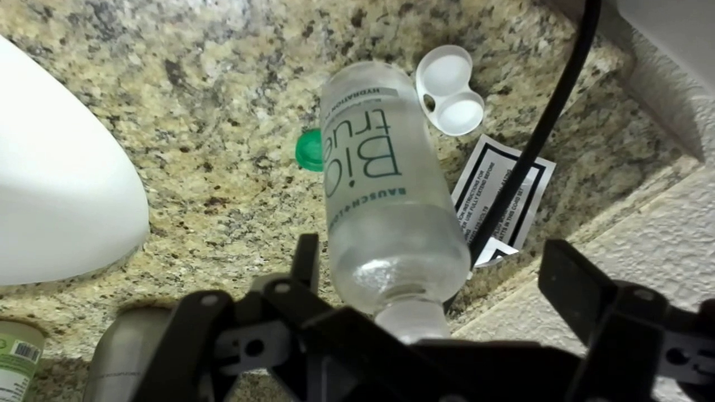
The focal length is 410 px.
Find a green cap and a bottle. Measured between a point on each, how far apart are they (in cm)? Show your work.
Green cap: pixel (309, 149), depth: about 28.2 cm
Bottle: pixel (398, 250), depth: about 15.6 cm
Offset across the image: about 7.3 cm
Depth offset = 28.2 - 15.6 = 12.6 cm
Straight-line distance = sqrt(offset across the image^2 + depth offset^2) = sqrt(7.3^2 + 12.6^2) = 14.6 cm
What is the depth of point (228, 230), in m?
0.349
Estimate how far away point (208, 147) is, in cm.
27.8
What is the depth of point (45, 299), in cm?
40.2
